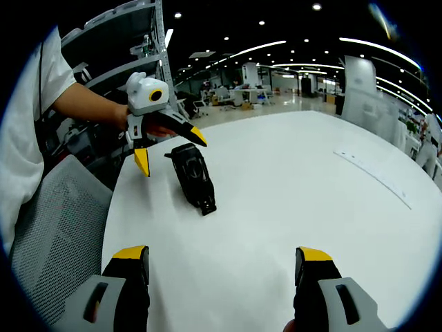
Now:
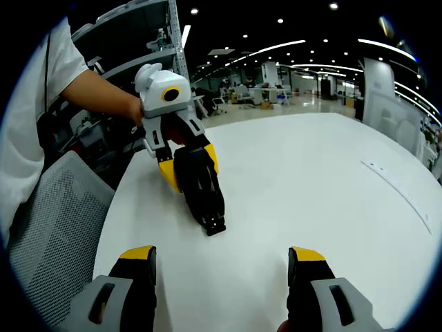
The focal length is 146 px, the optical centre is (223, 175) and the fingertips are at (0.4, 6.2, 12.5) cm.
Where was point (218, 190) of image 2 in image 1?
[208, 178]
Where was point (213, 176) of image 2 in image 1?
[204, 167]
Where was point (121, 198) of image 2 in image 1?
[119, 197]
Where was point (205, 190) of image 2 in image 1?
[198, 178]
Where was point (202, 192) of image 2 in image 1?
[195, 181]
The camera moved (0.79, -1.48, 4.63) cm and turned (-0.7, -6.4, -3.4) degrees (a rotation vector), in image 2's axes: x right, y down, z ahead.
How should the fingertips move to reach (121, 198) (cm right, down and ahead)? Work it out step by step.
In image 1: (119, 197)
Lens distortion: significant, but it mostly cancels in the depth
Corrected for the turn = (119, 197) rotated by (0.7, 6.4, 3.4) degrees = (141, 188)
Disparity in x = 141 − 121 = 20 px
Pixels from centre = 141 − 223 = -82 px
Depth = (focal length × move right − pixels from centre × move ahead) ÷ disparity = (146 × 0.79 − (-82) × 4.63) ÷ 20 = (115.34 − (-379.66)) ÷ 20 = 495 ÷ 20 = 24.8 cm
Right of the camera ≈ -21.2 cm
Down from the camera ≈ 4.6 cm
From the fingertips = (right, down, depth) − fingertips = (-21.2, 4.6, 24.8) − (0.4, 6.2, 12.5) = (-21.6, -1.6, 12.3) cm
Would closing now pinch that exact spot? no
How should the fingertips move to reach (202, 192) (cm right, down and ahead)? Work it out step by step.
In image 1: (195, 181)
Lens distortion: small
Corrected for the turn = (195, 181) rotated by (0.7, 6.4, 3.4) degrees = (211, 178)
Disparity in y = 178 − 192 = -14 px
Pixels from centre = 178 − 175 = 3 px
Depth = (focal length × move down − pixels from centre × move ahead) ÷ disparity = (146 × (-1.48) − 3 × 4.63) ÷ (-14) = (-216.08 − 13.89) ÷ (-14) = -229.97 ÷ (-14) = 16.4 cm
Right of the camera = (x − centre x) × depth ÷ focal length = (202 − 223) × 16.4 ÷ 146 = -2.4 cm
Down from the camera = (y − centre y) × depth ÷ focal length = (192 − 175) × 16.4 ÷ 146 = 1.9 cm
From the fingertips = (right, down, depth) − fingertips = (-2.4, 1.9, 16.4) − (0.4, 6.2, 12.5) = (-2.8, -4.3, 3.9) cm
Would closing now pinch that exact spot? no
